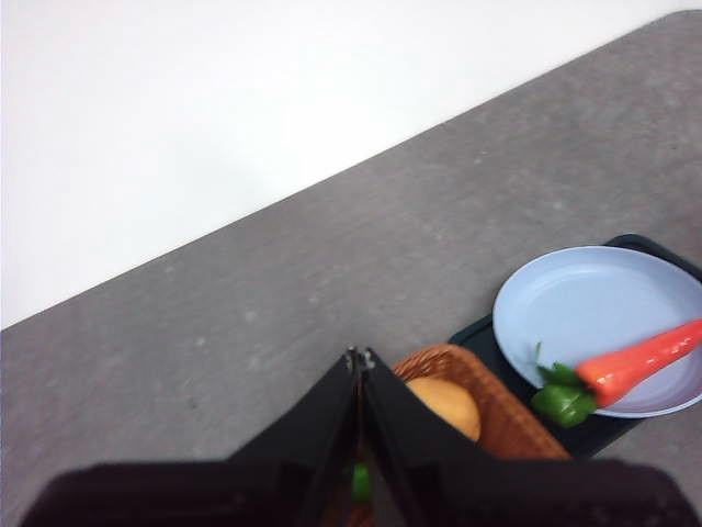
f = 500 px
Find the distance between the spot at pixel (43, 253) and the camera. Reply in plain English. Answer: The spot at pixel (43, 253) lies at roughly 64.9 cm from the camera.
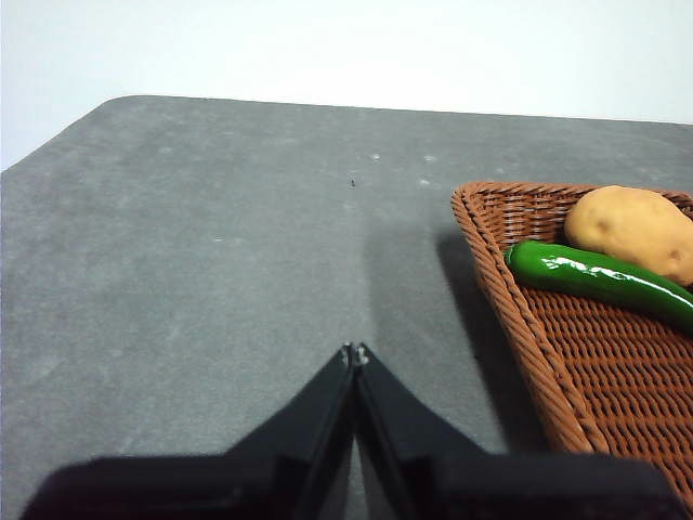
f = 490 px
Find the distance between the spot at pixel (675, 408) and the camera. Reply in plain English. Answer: The spot at pixel (675, 408) lies at roughly 26.0 cm from the camera.
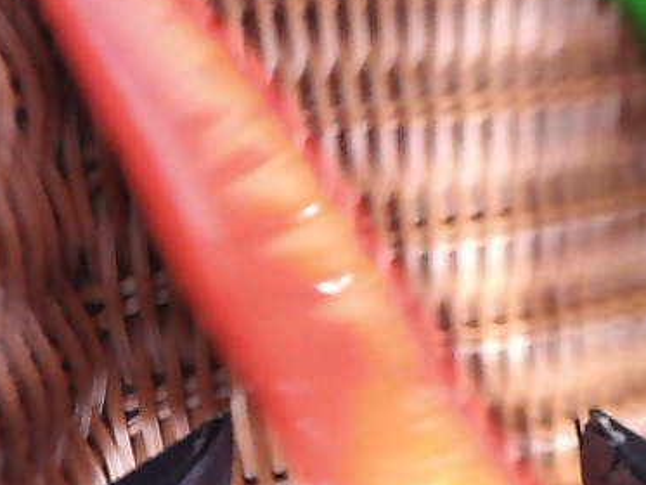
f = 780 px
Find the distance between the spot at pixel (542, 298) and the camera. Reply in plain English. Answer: The spot at pixel (542, 298) lies at roughly 15.4 cm from the camera.
